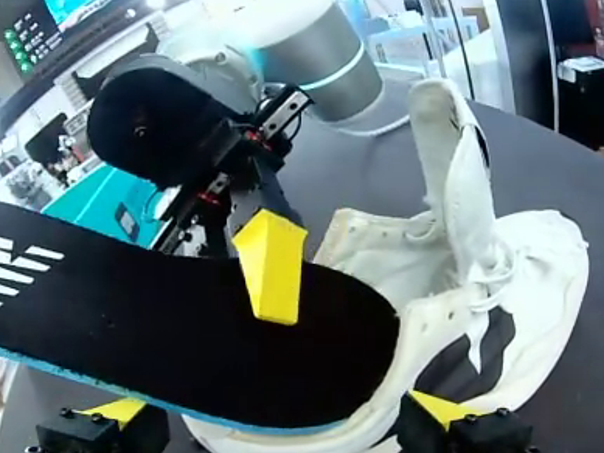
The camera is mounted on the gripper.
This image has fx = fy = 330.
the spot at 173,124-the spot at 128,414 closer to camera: spot at 128,414
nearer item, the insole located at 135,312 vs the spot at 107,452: spot at 107,452
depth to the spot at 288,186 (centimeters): 49
